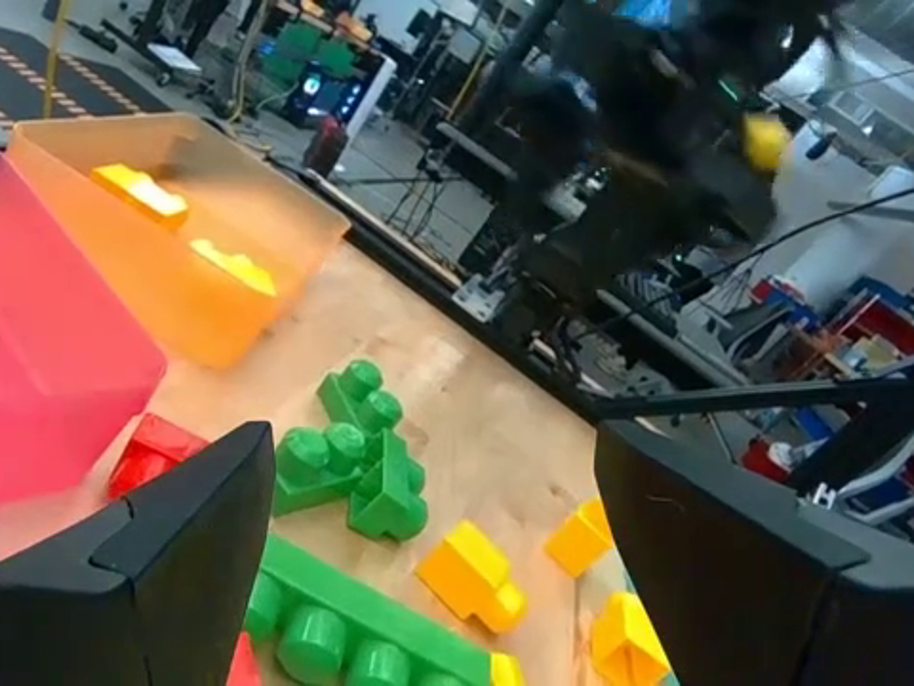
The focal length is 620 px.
How far apart are the fingertips and the red block near (162, 446)?
A. 0.094 m
B. 0.195 m
C. 0.405 m
D. 0.045 m
Answer: B
Homework: in the wrist camera image, how far above or below the gripper axis is the yellow block near (463, 570)?
A. down 0.175 m
B. up 0.175 m
Answer: A
Report the distance the green brick near (343, 629) lies ahead of the fingertips along the gripper's heading.
A. 0.106 m
B. 0.035 m
C. 0.061 m
D. 0.183 m
Answer: A
How far must the end effector move forward until its tips are level with the yellow block near (463, 570)?
A. 0.265 m
B. 0.569 m
C. 0.181 m
D. 0.388 m
Answer: C
For the green brick near (343, 629), what's the left/right correction for the gripper?
A. left 0.023 m
B. right 0.023 m
Answer: A
Find the left/right offset of the yellow block near (463, 570) relative to the tips of the gripper.
A. right 0.039 m
B. left 0.039 m
Answer: A
